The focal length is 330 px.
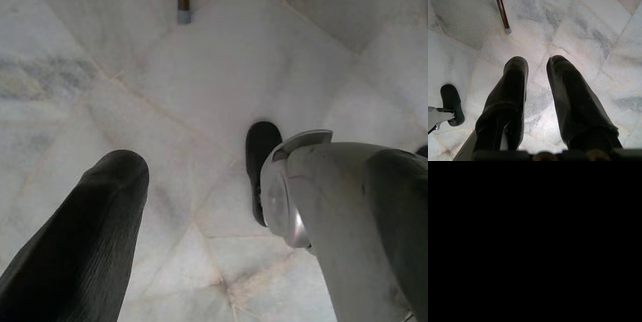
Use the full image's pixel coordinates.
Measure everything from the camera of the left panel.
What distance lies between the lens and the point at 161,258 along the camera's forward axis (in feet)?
2.042

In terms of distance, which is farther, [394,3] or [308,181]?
[394,3]

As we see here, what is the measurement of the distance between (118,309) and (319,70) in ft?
1.844

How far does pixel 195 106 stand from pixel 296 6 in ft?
0.808

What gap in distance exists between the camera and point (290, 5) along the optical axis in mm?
554

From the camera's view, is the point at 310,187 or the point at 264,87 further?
the point at 264,87

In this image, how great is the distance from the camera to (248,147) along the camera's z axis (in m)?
0.581

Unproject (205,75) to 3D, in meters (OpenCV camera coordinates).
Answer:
(-0.015, -0.150, 0.574)

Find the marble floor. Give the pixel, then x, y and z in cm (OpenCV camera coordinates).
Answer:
(238, 76), at (4.3, -14.7, 57.2)

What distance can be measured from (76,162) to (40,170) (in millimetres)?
68

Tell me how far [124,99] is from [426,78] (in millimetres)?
535

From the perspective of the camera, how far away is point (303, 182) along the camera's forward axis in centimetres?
21.4

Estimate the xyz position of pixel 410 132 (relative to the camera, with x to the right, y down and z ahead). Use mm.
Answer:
(353, -52, 573)

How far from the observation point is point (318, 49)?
1.845ft

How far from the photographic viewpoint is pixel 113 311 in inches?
3.04

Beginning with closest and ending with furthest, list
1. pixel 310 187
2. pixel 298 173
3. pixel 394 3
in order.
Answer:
pixel 310 187 → pixel 298 173 → pixel 394 3

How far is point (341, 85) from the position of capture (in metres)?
0.568

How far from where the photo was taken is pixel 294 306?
620mm
